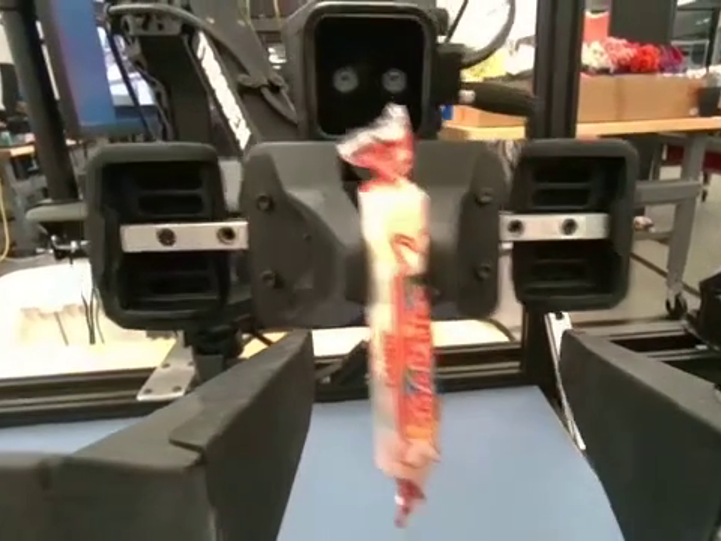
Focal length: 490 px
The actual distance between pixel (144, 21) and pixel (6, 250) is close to 169 inches.
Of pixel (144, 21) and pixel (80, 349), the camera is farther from pixel (80, 349).
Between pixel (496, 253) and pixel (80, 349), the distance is 27 inches.
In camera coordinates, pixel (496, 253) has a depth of 6 inches.
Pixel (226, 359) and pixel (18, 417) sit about 9 inches from each other.
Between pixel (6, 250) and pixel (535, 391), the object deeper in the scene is pixel (6, 250).
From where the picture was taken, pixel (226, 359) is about 21 inches away.
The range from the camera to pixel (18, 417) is 21 inches.
